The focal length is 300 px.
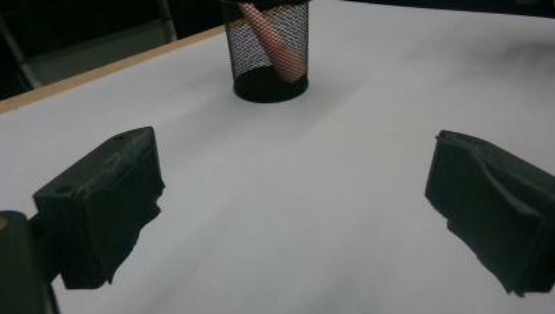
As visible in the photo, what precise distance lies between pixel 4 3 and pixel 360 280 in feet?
5.790

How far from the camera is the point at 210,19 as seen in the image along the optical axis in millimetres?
1853

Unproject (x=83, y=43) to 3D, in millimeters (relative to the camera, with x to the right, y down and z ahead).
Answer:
(-987, -578, 1487)

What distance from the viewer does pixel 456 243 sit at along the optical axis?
0.552ft

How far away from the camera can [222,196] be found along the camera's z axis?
206mm

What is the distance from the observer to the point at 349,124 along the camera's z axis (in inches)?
10.60

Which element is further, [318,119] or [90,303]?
[318,119]

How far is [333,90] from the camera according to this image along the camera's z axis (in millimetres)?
323

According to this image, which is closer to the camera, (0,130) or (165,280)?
(165,280)

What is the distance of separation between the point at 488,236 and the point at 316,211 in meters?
0.124

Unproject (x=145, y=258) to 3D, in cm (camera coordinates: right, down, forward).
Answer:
(-7.6, 5.8, 17.0)

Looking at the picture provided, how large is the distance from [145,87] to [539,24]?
1.935 feet

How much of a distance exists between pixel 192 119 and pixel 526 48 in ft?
1.422

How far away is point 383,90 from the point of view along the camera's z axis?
0.318 meters

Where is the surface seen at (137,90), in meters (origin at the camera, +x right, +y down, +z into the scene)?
(-0.166, -0.079, 0.348)

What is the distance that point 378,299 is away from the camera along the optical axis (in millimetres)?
146

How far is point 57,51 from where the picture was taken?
1405 mm

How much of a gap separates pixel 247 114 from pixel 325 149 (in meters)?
0.091

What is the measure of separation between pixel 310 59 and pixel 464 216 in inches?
13.60

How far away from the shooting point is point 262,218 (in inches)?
7.46

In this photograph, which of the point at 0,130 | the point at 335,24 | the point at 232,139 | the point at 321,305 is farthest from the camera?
the point at 335,24

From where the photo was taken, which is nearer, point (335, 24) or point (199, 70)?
point (199, 70)

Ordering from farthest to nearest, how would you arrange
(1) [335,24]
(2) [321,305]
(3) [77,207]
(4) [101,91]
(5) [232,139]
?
1. (1) [335,24]
2. (4) [101,91]
3. (5) [232,139]
4. (2) [321,305]
5. (3) [77,207]
